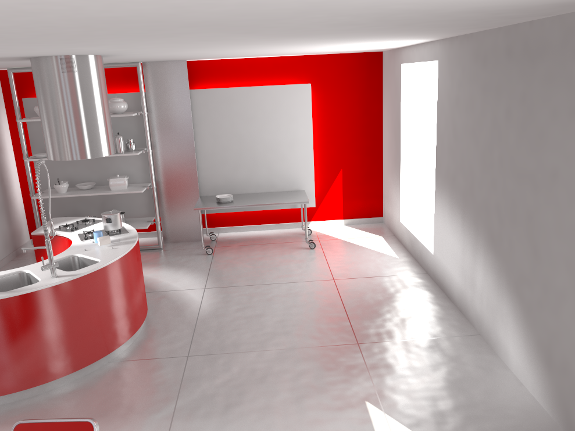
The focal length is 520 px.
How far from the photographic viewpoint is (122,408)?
12.6 ft

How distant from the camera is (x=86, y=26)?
248 cm

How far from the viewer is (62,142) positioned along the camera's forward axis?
484 cm

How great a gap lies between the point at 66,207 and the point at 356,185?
171 inches

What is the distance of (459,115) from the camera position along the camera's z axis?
478 cm

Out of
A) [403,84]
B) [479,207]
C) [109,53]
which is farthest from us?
[403,84]

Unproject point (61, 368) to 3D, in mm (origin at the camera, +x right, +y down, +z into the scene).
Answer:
(-1791, 1217, 4100)

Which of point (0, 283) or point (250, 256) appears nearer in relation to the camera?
point (0, 283)

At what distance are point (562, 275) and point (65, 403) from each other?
3.64 meters

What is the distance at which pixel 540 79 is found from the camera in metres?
3.36

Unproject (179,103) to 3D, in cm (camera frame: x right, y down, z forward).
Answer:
(-150, -156, 718)

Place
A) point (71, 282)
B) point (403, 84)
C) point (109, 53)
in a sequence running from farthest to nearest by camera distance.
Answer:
point (403, 84)
point (109, 53)
point (71, 282)

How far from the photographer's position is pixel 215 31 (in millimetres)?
3086

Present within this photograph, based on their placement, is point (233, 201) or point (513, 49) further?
point (233, 201)

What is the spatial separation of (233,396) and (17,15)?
2.94m

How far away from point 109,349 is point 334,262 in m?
3.05

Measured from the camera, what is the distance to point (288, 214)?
8.07 metres

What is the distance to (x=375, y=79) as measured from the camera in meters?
7.61

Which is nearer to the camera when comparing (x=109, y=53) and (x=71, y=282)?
(x=71, y=282)

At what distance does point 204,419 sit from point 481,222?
2.76 m

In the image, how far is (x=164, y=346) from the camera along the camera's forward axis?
4701 mm

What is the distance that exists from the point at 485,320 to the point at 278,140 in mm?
4043

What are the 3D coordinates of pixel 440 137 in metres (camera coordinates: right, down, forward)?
(1.58, -0.81, 5.32)
